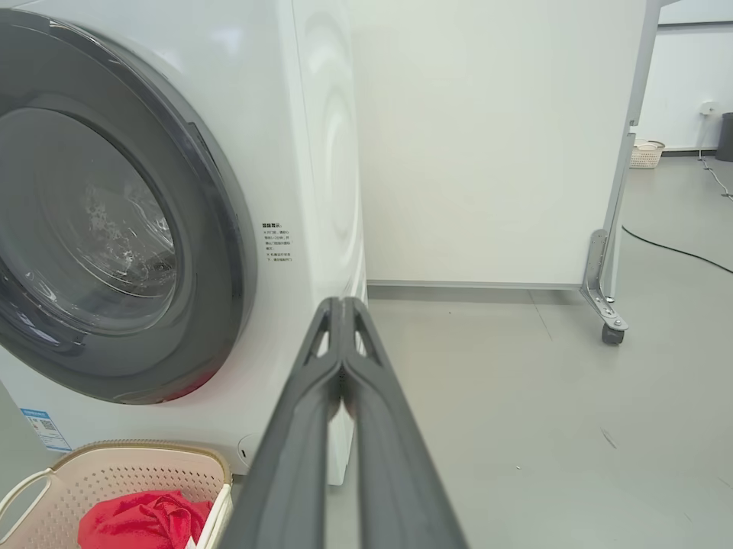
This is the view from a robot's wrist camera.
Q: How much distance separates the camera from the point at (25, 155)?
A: 36 centimeters
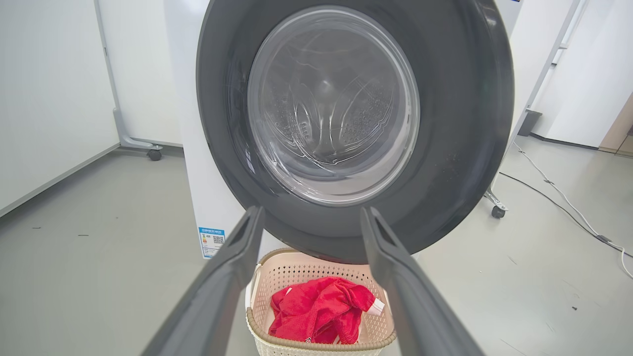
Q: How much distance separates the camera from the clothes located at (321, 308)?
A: 43 centimeters
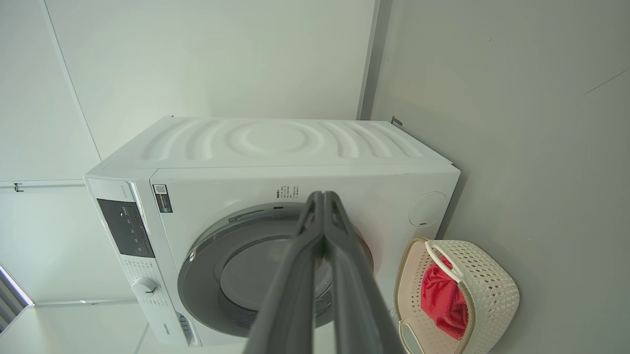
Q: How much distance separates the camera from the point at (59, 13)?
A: 71 centimeters
